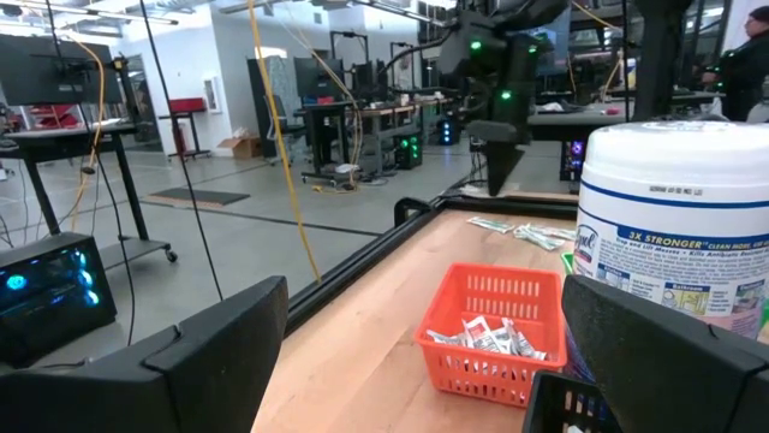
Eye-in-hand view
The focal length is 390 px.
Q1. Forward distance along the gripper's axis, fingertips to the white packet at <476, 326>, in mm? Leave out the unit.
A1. 222

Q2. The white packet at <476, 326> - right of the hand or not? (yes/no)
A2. yes

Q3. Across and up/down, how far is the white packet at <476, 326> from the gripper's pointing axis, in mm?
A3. right: 74 and down: 167

